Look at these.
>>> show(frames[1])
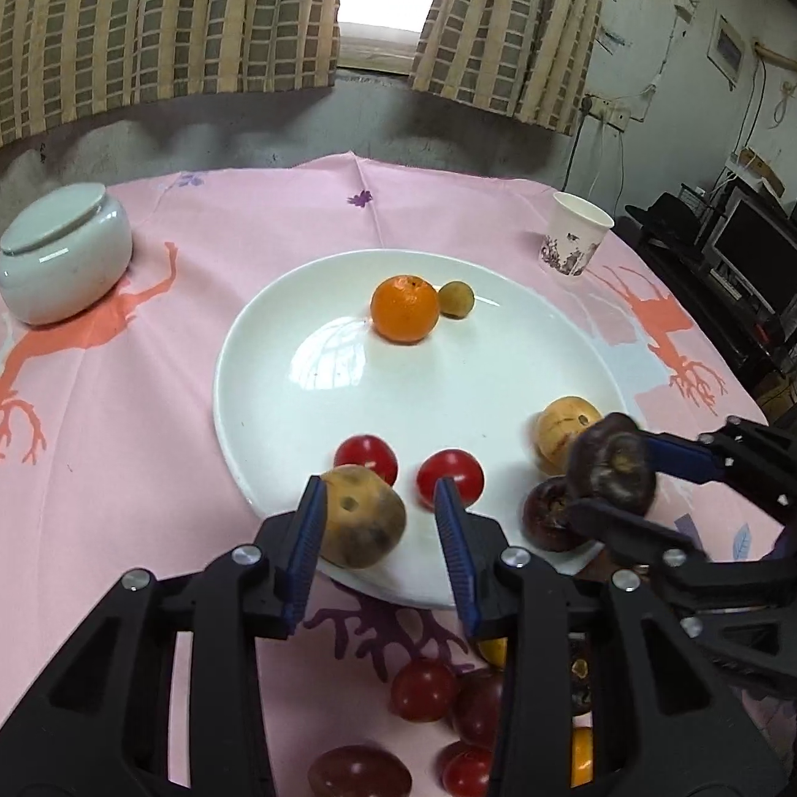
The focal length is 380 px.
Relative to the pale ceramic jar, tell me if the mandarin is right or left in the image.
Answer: right
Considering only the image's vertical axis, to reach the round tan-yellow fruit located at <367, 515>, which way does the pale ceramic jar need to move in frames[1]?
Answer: down
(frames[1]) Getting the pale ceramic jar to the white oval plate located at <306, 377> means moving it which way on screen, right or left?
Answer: right
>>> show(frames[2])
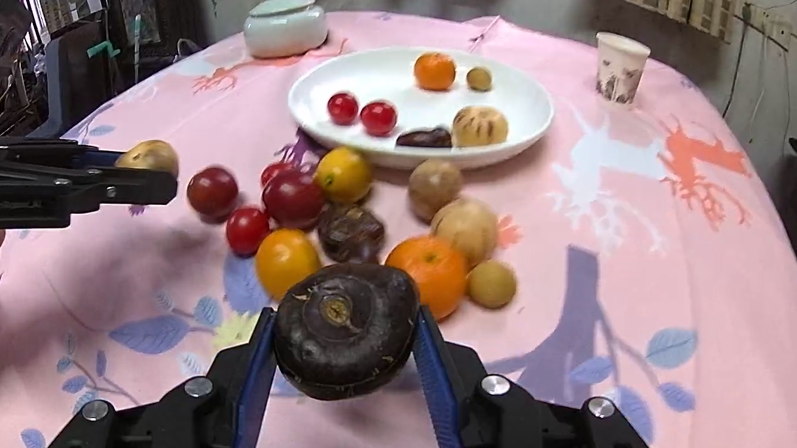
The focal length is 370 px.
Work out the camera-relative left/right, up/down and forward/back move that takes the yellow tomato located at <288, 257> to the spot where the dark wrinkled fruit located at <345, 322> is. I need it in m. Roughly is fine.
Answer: 0.03 metres right, 0.01 metres down, 0.09 metres back
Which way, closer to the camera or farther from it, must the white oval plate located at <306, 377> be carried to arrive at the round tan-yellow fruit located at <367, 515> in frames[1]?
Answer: closer
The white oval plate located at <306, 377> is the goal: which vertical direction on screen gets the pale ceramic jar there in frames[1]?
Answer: down
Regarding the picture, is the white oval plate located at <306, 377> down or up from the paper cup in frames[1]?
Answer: down
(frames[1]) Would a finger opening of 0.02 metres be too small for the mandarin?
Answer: yes
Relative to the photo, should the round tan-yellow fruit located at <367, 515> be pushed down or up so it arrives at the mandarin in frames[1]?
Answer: up
